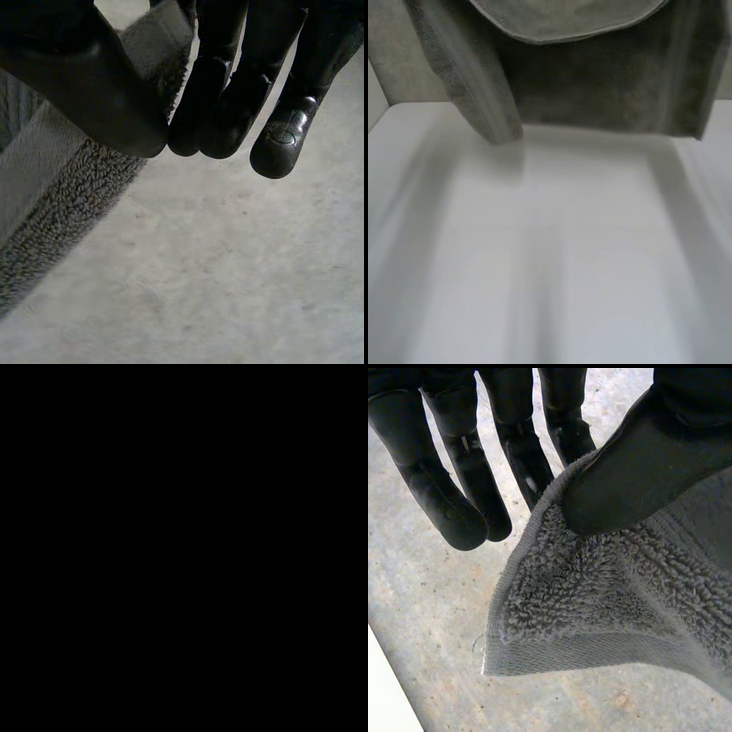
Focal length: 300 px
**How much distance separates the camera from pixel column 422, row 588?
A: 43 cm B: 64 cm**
B: 64 cm

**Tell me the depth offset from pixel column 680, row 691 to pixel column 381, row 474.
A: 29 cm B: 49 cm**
A: 29 cm

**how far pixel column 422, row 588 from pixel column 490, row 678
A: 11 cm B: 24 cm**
B: 24 cm

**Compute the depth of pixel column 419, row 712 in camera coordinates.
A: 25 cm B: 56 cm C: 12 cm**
B: 56 cm

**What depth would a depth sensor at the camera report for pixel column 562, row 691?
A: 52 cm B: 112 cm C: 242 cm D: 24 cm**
A: 52 cm

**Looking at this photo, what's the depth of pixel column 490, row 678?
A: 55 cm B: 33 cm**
A: 55 cm

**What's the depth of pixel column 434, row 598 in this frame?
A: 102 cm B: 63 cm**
B: 63 cm

